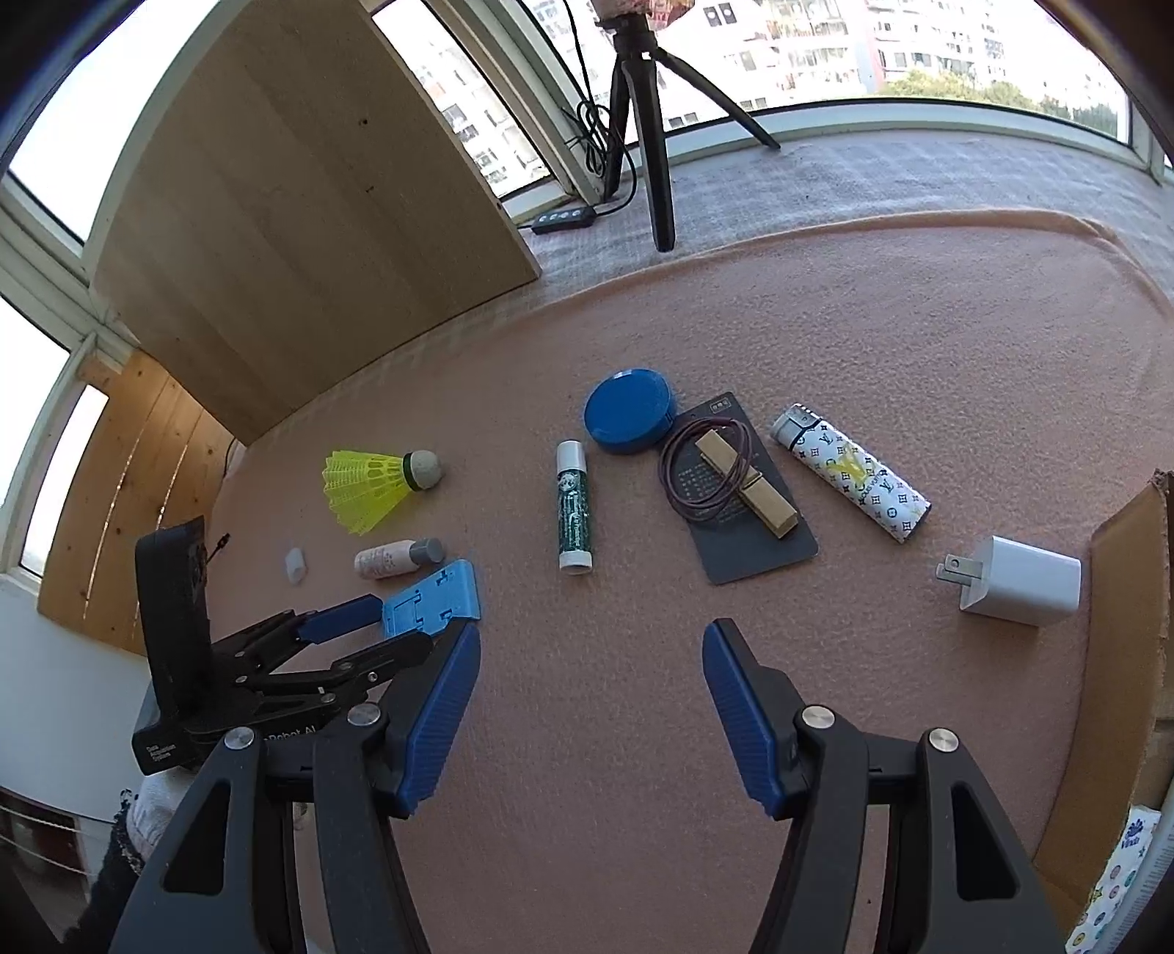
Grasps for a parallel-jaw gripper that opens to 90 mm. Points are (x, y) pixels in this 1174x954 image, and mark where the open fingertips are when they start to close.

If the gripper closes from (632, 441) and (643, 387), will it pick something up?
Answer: No

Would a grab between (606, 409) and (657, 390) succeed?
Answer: No

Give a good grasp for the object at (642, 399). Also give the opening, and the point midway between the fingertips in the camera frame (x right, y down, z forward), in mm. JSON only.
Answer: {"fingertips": [[626, 363], [646, 471]], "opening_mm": 77, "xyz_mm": [26, -54, 244]}

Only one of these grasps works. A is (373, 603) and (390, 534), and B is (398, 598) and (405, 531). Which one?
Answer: B

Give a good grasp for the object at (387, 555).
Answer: [[399, 592], [405, 536]]

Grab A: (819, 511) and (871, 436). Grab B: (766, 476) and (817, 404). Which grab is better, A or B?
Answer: A

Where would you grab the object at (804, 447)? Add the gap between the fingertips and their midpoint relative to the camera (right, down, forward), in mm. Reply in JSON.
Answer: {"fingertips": [[819, 508], [875, 442]], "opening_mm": 44, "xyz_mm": [117, -16, 180]}

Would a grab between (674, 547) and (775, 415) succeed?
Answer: No

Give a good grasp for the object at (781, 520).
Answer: [[632, 505], [779, 419]]

